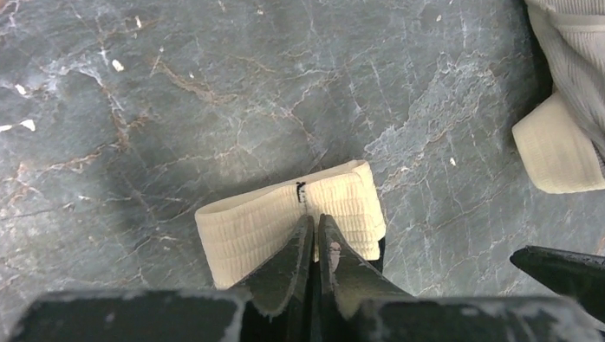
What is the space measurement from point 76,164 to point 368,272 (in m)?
0.099

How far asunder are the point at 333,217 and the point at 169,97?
2.93 inches

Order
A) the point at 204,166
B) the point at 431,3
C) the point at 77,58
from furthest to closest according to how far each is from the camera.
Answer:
the point at 431,3 > the point at 204,166 > the point at 77,58

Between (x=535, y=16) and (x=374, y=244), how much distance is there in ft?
0.527

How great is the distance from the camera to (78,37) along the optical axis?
4.71 inches

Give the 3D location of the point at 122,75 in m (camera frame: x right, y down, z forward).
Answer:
(-0.059, -0.031, 0.126)

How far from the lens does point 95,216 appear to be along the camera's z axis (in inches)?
5.05

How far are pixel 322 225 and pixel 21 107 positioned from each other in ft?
0.326

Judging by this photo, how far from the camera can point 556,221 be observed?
0.853 feet

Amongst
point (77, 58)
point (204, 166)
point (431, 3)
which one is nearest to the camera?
point (77, 58)

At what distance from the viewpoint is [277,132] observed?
154 millimetres

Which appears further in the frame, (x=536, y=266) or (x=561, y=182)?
(x=561, y=182)

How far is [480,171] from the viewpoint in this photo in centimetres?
21.4

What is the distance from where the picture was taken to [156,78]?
13.1 cm

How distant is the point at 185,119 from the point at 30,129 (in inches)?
1.79

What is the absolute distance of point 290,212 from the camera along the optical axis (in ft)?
0.460

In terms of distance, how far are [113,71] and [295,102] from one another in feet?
0.217

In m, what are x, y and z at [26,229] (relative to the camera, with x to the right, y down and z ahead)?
(-0.086, 0.018, 0.120)

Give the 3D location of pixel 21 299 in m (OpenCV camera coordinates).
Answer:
(-0.089, 0.041, 0.122)

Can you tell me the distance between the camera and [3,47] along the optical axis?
0.112 metres

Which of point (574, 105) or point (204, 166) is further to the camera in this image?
point (574, 105)

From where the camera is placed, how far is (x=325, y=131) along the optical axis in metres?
0.163
